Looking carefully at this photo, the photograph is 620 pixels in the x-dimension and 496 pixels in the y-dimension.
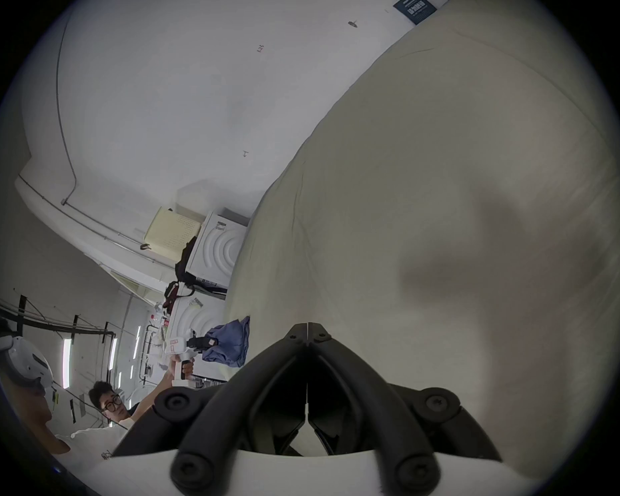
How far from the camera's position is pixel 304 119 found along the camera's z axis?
870 millimetres

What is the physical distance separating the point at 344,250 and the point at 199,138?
1.25 m

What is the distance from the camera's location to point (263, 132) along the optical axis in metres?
0.95

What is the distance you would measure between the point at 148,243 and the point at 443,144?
1.87m

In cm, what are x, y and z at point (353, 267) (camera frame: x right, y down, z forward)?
(6.1, 2.7, 26.4)

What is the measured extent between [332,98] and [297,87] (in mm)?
185

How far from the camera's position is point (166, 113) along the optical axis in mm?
761

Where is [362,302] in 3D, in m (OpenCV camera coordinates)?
(0.066, 0.068, 0.226)

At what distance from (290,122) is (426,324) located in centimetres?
108.3

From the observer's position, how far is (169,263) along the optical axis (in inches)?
68.71

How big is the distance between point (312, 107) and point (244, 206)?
3.248ft

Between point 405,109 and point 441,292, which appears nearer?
point 441,292

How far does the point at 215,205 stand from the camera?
1.53 metres

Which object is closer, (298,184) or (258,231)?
(298,184)

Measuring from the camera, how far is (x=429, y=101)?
8.21 inches

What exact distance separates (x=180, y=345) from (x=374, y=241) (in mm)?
703

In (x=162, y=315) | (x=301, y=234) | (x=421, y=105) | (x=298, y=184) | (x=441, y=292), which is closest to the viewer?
(x=441, y=292)

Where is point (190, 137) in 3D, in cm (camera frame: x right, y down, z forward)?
(-79.2, -72.9, 95.1)

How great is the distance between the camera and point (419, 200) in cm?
19.8

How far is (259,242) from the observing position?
2.739 ft

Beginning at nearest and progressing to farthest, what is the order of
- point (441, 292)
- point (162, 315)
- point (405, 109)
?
point (441, 292), point (405, 109), point (162, 315)

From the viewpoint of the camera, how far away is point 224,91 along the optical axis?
0.72m

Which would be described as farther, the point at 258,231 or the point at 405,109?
the point at 258,231
